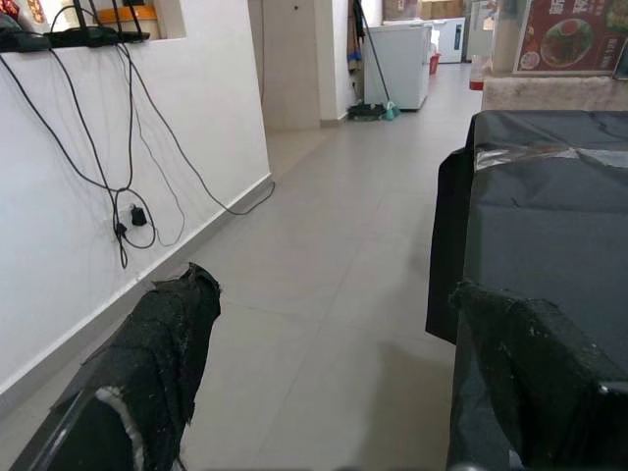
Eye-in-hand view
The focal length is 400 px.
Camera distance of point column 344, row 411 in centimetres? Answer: 93.0 centimetres
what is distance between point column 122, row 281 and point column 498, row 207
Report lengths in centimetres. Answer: 127.7 centimetres
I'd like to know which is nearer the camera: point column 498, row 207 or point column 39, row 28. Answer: Point column 498, row 207
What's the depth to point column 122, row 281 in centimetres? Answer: 130.7 centimetres
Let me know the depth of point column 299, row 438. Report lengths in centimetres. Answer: 88.1 centimetres
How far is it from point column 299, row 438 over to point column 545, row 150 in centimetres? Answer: 76.6 centimetres
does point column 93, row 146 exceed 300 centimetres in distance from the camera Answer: No
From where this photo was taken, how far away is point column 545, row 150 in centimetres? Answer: 41.7 centimetres
